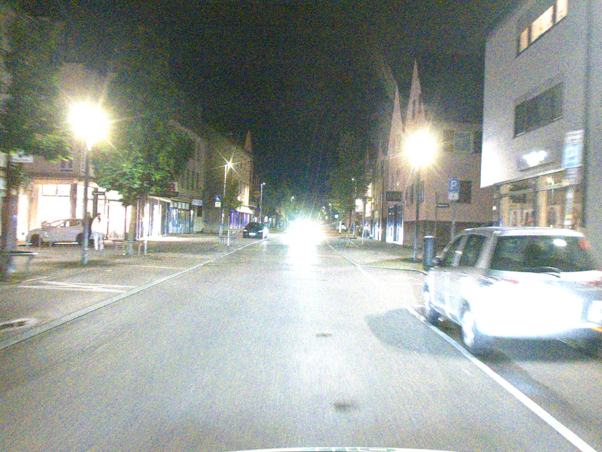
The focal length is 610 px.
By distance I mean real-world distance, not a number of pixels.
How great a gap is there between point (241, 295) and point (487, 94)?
16.3 m

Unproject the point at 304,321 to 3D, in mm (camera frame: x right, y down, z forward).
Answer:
(67, 1465, 9835)

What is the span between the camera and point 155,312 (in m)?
10.5

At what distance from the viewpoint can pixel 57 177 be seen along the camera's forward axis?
36.8 metres

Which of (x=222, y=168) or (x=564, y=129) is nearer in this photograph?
(x=564, y=129)

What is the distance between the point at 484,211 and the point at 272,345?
30851 mm

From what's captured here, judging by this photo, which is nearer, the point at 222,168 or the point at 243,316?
the point at 243,316

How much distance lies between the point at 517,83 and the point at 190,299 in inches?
589

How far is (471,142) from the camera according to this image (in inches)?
1440

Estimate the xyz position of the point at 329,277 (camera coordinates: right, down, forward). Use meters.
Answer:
(0.85, 1.48, 18.19)

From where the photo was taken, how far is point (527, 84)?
20.7 metres

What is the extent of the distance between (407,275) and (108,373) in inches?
561

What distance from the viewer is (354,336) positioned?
850cm

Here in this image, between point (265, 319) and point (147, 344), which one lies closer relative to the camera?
point (147, 344)

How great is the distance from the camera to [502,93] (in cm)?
2328

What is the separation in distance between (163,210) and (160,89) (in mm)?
23364

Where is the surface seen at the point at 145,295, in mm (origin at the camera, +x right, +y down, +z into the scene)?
(-3328, 1405, 13079)

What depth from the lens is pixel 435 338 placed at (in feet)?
27.5

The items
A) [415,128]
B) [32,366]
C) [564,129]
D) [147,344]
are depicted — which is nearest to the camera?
[32,366]

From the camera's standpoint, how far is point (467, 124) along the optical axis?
36028 millimetres

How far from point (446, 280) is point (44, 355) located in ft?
17.6

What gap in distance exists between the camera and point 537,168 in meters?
19.3

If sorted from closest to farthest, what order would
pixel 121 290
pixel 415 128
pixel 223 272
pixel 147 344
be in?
pixel 147 344, pixel 121 290, pixel 223 272, pixel 415 128
